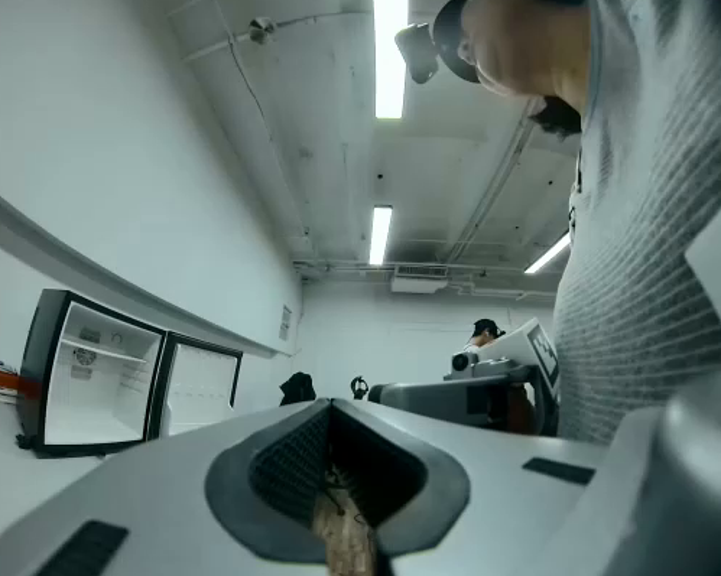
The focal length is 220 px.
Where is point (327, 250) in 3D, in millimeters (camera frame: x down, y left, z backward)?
(-649, 561, -3687)

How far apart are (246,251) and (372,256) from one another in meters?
1.675

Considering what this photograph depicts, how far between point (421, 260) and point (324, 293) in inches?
77.33

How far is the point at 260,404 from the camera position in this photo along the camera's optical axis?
2.739 m

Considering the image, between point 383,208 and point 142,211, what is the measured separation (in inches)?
82.58

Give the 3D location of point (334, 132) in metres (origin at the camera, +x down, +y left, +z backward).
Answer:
(-1.612, 0.222, -1.974)

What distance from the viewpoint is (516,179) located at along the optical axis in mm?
2373

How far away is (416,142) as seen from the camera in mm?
2091

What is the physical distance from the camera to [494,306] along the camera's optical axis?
4.175 meters

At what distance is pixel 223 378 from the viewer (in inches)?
34.72

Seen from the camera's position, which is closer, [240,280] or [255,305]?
[240,280]

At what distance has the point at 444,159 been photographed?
227.0 cm

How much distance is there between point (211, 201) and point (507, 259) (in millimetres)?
4697

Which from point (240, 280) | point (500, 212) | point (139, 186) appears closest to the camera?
point (139, 186)

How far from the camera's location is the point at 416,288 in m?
3.982

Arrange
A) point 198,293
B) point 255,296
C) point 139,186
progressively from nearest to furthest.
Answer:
1. point 139,186
2. point 198,293
3. point 255,296

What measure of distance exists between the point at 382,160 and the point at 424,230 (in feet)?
4.513

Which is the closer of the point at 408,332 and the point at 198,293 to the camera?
the point at 198,293

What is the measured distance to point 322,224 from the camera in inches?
124.29

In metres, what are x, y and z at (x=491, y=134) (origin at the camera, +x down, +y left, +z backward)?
(-1.600, -1.437, -1.929)

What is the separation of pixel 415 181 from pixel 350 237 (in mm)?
1317

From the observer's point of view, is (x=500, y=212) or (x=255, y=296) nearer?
(x=255, y=296)

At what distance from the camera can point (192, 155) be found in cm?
127.8
